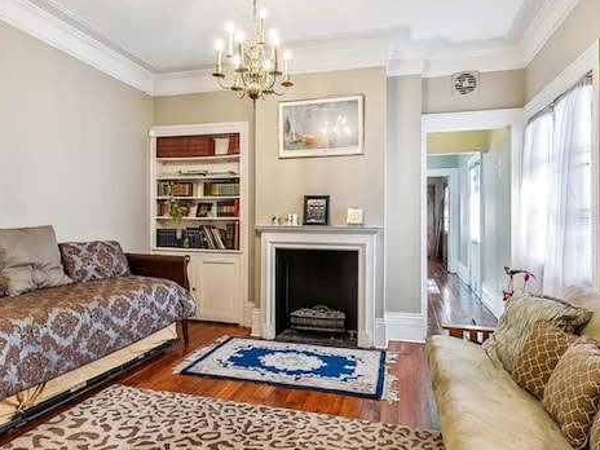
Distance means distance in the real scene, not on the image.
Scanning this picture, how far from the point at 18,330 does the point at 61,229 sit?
1.70 m

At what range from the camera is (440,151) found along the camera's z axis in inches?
235

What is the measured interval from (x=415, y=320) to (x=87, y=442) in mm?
2987

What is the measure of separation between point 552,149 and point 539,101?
0.65m

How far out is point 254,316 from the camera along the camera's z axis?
163 inches

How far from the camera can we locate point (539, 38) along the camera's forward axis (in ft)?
11.0

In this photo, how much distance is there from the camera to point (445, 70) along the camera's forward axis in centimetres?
407

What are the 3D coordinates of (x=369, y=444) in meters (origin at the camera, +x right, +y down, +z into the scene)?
(0.36, 1.15, 2.05)

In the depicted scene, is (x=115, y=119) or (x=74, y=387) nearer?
(x=74, y=387)

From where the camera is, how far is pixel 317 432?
2.16 m

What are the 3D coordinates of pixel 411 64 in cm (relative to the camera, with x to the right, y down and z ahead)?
(114, -165, 397)

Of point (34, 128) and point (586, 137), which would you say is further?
point (34, 128)

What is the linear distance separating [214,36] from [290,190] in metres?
1.65

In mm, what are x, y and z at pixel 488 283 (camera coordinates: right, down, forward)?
(2626, 819, 5478)

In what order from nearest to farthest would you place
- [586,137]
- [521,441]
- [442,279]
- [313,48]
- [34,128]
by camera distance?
[521,441], [586,137], [34,128], [313,48], [442,279]

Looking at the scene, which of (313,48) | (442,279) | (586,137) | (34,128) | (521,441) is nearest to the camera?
(521,441)

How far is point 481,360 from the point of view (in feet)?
6.87

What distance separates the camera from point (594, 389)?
1.37 m

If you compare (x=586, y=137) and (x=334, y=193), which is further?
(x=334, y=193)

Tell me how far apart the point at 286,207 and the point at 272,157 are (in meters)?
0.56

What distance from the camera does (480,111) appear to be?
3976 mm

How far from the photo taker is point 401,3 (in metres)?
3.13

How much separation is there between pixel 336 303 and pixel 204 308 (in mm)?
1584
